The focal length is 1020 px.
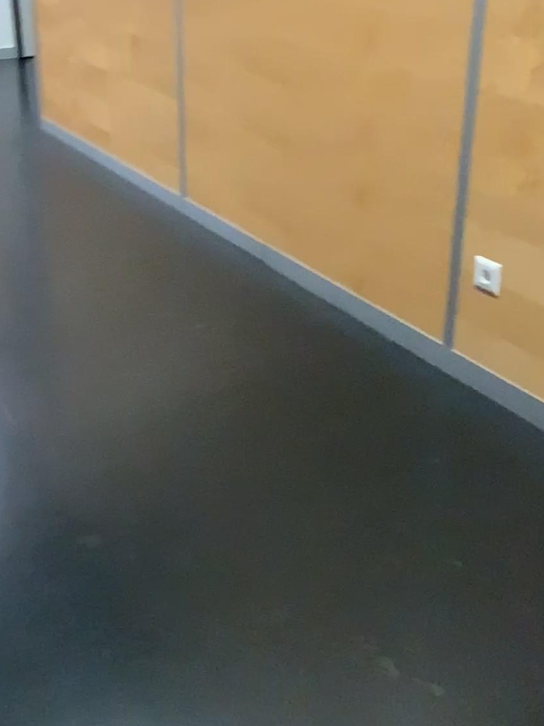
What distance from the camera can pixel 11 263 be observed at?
374 cm

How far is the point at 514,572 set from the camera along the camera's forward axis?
2226 mm

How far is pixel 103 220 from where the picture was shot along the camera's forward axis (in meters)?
4.18

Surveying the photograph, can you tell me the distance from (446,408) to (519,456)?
0.90ft

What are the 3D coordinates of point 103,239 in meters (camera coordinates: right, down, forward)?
(-0.66, -0.49, 3.98)

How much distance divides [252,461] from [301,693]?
768 mm

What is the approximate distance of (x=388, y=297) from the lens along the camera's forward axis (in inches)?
124

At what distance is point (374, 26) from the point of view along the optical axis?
2878mm

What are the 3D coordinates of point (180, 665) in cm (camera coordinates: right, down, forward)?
(-17, 56, 196)

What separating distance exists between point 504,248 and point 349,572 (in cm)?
97

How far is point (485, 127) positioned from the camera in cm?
261

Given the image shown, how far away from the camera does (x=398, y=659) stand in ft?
6.53

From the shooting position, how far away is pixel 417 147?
2.87 m

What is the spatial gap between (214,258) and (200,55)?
30.0 inches

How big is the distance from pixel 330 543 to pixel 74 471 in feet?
2.19

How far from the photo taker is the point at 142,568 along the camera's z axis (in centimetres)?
221

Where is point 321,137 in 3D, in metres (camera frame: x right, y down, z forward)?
(0.16, -0.72, 3.24)
